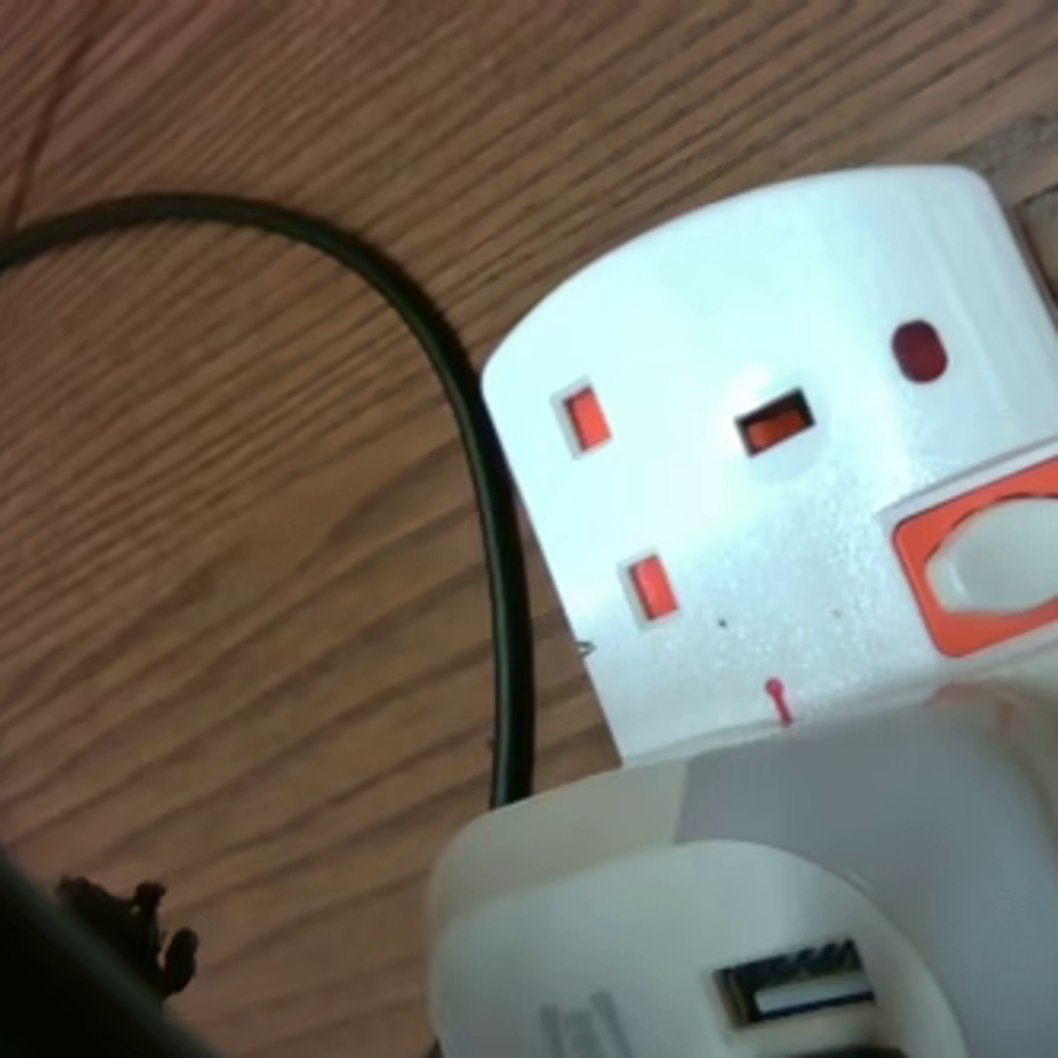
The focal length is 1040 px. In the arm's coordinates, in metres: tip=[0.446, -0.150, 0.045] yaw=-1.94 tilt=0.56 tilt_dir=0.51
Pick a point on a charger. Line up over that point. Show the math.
Charger: pixel (576, 922)
Going straight down, the gripper lands at: (658, 945)
Offset right in the picture ~ -0.006 m
Offset up in the picture ~ 0.003 m
Picture right, in the arm's axes = (cos(yaw), sin(yaw)) = (cos(-1.94), sin(-1.94)) = (-0.361, -0.933)
Picture up, in the arm's axes = (-sin(yaw), cos(yaw)) = (0.933, -0.361)
Move = offset right * picture right + offset up * picture up = -0.006 * (-0.361, -0.933) + 0.003 * (0.933, -0.361) = (0.005, 0.005) m
Target = tip + move = (0.446, -0.150) + (0.005, 0.005) = (0.451, -0.145) m
Distance to move = sqrt(0.005**2 + 0.005**2) = 0.007 m
Lined up before the move (within 0.02 m)? 0.007 < 0.02, so yes
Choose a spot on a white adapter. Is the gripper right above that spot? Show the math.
White adapter: pixel (735, 957)
Going straight down, the gripper lands at: (658, 945)
Offset right in the picture ~ 0.009 m
Offset up in the picture ~ 0.004 m
Picture right, in the arm's axes = (cos(yaw), sin(yaw)) = (cos(-1.94), sin(-1.94)) = (-0.361, -0.933)
Picture up, in the arm's axes = (-sin(yaw), cos(yaw)) = (0.933, -0.361)
Move = offset right * picture right + offset up * picture up = 0.009 * (-0.361, -0.933) + 0.004 * (0.933, -0.361) = (0.000, -0.010) m
Target = tip + move = (0.446, -0.150) + (0.000, -0.010) = (0.446, -0.160) m
Distance to move = sqrt(0.000**2 + (-0.010)**2) = 0.010 m
Lined up (within 0.02 m)? 0.010 < 0.02, so yes
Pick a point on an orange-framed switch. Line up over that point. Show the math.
Orange-framed switch: pixel (1018, 554)
Going straight down, the gripper lands at: (658, 945)
Offset right in the picture ~ 0.026 m
Offset up in the picture ~ 0.036 m
Picture right, in the arm's axes = (cos(yaw), sin(yaw)) = (cos(-1.94), sin(-1.94)) = (-0.361, -0.933)
Picture up, in the arm's axes = (-sin(yaw), cos(yaw)) = (0.933, -0.361)
Move = offset right * picture right + offset up * picture up = 0.026 * (-0.361, -0.933) + 0.036 * (0.933, -0.361) = (0.024, -0.037) m
Target = tip + move = (0.446, -0.150) + (0.024, -0.037) = (0.470, -0.187) m
Distance to move = sqrt(0.024**2 + (-0.037)**2) = 0.044 m
Lined up before the move (within 0.02 m)? 0.044 >= 0.02, so no
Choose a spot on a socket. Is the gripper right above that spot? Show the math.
Socket: pixel (799, 449)
Going straight down, the gripper lands at: (658, 945)
Offset right in the picture ~ 0.003 m
Offset up in the picture ~ 0.046 m
Picture right, in the arm's axes = (cos(yaw), sin(yaw)) = (cos(-1.94), sin(-1.94)) = (-0.361, -0.933)
Picture up, in the arm's axes = (-sin(yaw), cos(yaw)) = (0.933, -0.361)
Move = offset right * picture right + offset up * picture up = 0.003 * (-0.361, -0.933) + 0.046 * (0.933, -0.361) = (0.042, -0.019) m
Target = tip + move = (0.446, -0.150) + (0.042, -0.019) = (0.488, -0.169) m
Distance to move = sqrt(0.042**2 + (-0.019)**2) = 0.046 m
Lined up (within 0.02 m)? 0.046 >= 0.02, so no
